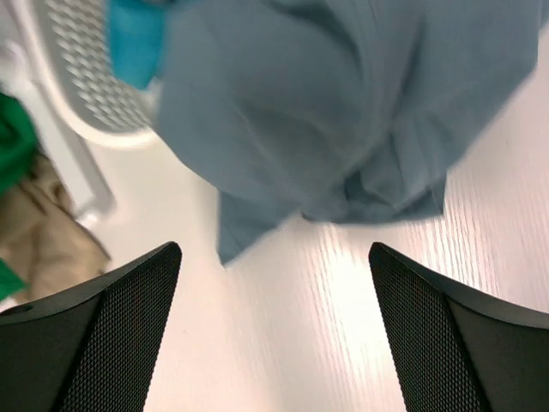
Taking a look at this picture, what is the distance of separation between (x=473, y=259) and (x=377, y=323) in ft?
0.299

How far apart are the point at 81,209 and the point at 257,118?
24.6 centimetres

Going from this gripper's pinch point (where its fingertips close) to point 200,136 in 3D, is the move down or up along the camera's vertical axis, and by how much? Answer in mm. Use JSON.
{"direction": "up", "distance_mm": 59}

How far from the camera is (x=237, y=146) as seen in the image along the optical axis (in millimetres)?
194

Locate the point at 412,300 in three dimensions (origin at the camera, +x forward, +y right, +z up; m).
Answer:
(0.105, 0.042, -0.029)

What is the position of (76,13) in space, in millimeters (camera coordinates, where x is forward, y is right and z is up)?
(299, -182, 176)

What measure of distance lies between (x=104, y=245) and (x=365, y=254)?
268mm

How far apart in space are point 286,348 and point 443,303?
0.807 feet

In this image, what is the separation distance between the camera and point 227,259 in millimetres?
306

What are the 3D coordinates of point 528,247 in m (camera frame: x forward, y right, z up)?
(0.248, 0.187, -0.029)

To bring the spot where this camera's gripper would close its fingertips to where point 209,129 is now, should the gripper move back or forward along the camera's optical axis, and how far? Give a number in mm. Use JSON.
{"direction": "forward", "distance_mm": 41}

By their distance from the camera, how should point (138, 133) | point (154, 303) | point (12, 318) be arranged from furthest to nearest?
point (138, 133), point (154, 303), point (12, 318)

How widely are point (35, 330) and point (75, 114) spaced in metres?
0.231

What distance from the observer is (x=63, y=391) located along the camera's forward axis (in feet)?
0.234

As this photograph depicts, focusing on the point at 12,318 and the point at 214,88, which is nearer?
the point at 12,318

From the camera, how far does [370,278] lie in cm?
28.1

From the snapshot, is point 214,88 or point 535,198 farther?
point 535,198

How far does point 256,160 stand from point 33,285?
32.4 centimetres

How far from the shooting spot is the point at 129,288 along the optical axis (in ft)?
0.329

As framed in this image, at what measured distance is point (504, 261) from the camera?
253 millimetres

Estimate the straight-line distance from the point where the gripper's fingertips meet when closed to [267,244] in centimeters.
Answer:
15.5

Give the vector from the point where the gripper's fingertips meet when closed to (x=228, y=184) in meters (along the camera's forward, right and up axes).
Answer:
(0.081, -0.033, 0.034)

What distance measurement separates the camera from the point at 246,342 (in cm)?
31.6

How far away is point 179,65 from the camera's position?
17.9 centimetres

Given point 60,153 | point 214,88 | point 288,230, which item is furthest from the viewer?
point 60,153

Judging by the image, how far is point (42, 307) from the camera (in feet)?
0.257
